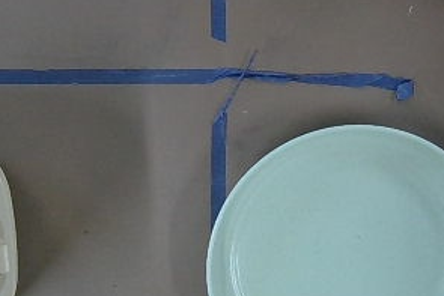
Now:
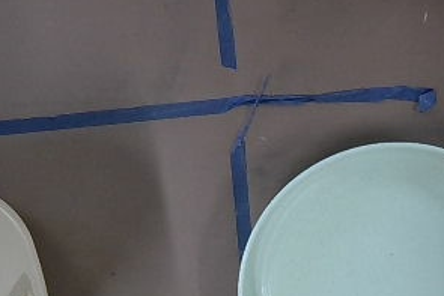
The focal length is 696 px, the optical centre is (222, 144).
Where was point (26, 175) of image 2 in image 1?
[10, 126]
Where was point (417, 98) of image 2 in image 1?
[396, 87]
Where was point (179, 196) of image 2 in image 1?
[158, 161]
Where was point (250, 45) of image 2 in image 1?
[241, 20]
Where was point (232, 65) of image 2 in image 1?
[222, 37]
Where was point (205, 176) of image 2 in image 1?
[185, 144]
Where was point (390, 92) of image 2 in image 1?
[371, 79]
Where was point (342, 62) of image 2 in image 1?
[327, 45]
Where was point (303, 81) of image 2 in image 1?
[288, 60]
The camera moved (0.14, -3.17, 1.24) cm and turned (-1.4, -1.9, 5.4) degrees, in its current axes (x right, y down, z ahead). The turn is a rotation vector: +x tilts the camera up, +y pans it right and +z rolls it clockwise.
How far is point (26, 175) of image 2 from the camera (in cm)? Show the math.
Same point in image 1: (10, 126)
Lens distortion: small
Corrected for the turn = (10, 126) rotated by (1.4, 1.9, -5.4) degrees = (33, 128)
Disparity in y = 128 - 175 = -47 px
Pixels from centre = 128 - 144 = -16 px
Depth = (focal length * move down - pixels from centre * move ahead) / disparity = (696 * (-3.17) - (-16) * 1.24) / (-47) = (-2206.32 - (-19.84)) / (-47) = -2186.48 / (-47) = 46.5 cm
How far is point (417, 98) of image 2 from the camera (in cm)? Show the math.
Same point in image 1: (396, 87)
Lens distortion: small
Corrected for the turn = (396, 87) rotated by (1.4, 1.9, -5.4) degrees = (414, 52)
Disparity in y = 52 - 98 = -46 px
Pixels from centre = 52 - 144 = -92 px
Depth = (focal length * move down - pixels from centre * move ahead) / disparity = (696 * (-3.17) - (-92) * 1.24) / (-46) = (-2206.32 - (-114.08)) / (-46) = -2092.24 / (-46) = 45.5 cm
